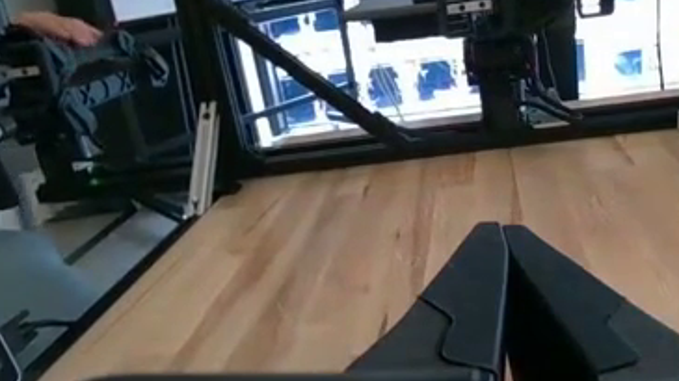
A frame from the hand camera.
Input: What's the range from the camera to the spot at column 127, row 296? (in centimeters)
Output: 57.7 cm
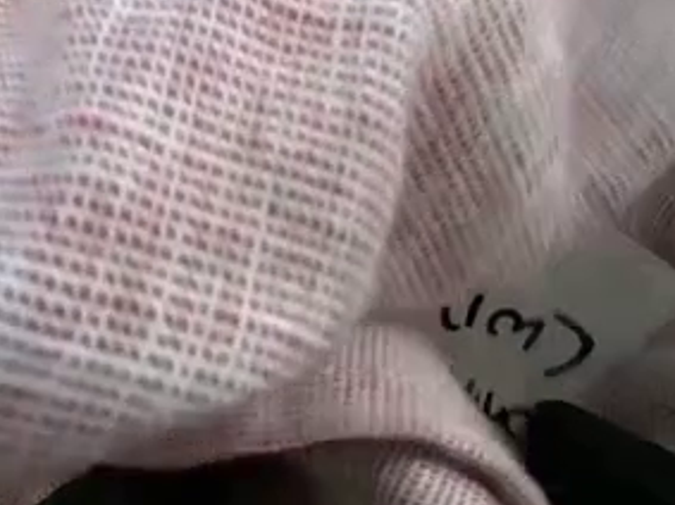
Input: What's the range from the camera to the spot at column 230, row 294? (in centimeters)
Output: 6.9 cm
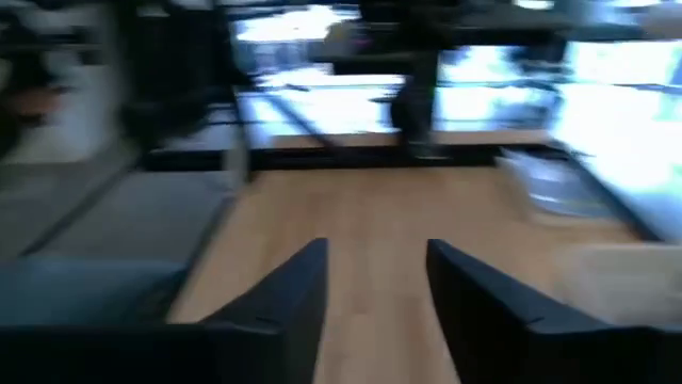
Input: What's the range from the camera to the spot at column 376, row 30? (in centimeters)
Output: 47.0 cm
